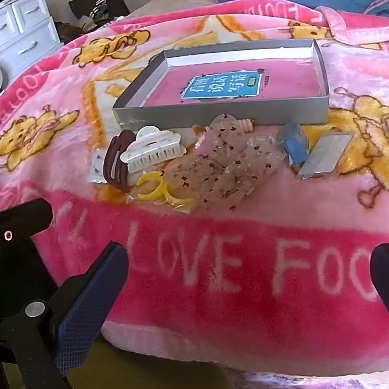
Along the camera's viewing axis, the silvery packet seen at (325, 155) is 0.284 m out.
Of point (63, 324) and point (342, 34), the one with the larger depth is point (342, 34).
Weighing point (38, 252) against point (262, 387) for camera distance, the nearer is point (38, 252).
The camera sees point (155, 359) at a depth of 0.299 m.
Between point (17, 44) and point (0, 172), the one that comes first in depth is point (0, 172).
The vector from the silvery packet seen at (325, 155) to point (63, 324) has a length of 0.283 m.
